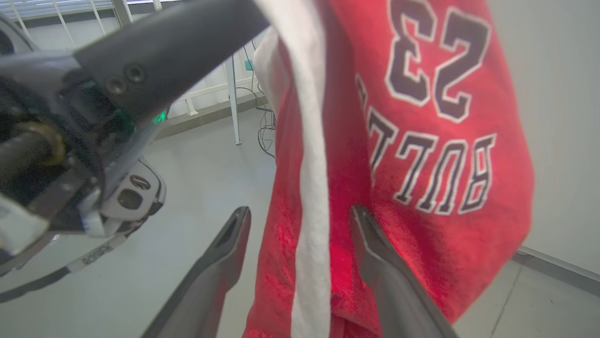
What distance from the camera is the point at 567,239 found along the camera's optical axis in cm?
53.1

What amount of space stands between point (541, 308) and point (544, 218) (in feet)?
0.79

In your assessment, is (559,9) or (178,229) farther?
(178,229)

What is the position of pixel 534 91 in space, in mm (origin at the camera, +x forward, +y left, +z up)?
(502, -480, 159)

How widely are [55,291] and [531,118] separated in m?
1.28

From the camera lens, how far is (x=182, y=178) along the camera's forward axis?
1.03 metres

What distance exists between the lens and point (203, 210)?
0.90 meters

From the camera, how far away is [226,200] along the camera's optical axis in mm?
927

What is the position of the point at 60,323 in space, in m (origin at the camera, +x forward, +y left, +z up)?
(0.564, 0.619, -0.396)

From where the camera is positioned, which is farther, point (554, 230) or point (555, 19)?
point (554, 230)

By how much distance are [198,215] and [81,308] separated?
0.41 m

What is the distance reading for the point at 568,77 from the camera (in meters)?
0.46

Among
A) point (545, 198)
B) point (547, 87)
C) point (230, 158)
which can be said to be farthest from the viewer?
point (230, 158)

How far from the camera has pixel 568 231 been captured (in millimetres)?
527

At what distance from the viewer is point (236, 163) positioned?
109.8cm

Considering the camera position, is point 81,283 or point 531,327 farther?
point 81,283

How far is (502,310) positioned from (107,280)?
108.5 centimetres

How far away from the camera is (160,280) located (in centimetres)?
70.9

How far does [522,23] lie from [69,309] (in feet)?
4.10

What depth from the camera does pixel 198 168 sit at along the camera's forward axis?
109.1cm

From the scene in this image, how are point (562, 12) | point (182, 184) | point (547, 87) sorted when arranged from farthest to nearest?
1. point (182, 184)
2. point (547, 87)
3. point (562, 12)

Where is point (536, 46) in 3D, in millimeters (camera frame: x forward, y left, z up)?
(478, -458, 238)

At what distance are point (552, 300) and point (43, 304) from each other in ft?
4.51
